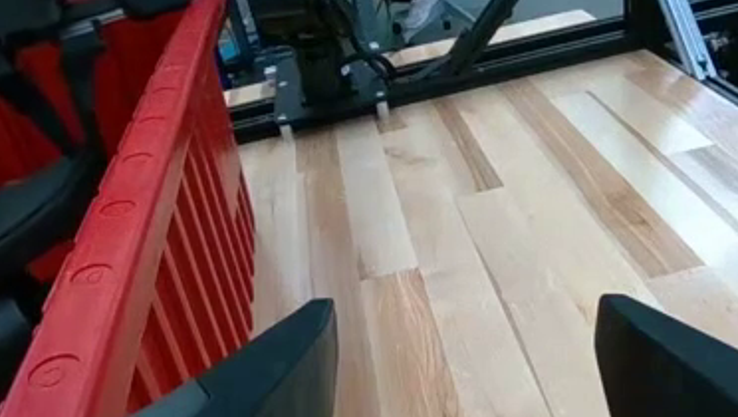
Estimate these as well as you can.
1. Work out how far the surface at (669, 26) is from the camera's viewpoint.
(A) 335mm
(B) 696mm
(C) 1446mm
(B) 696mm
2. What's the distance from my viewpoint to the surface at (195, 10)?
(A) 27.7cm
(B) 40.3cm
(B) 40.3cm
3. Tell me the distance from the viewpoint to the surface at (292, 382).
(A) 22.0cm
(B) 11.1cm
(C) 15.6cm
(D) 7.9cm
(D) 7.9cm
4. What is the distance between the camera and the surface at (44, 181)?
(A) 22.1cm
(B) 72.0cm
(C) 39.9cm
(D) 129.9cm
(C) 39.9cm
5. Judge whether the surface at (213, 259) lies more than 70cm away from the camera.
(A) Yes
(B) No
(B) No
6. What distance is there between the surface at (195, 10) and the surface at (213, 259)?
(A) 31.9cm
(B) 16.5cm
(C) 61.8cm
(B) 16.5cm
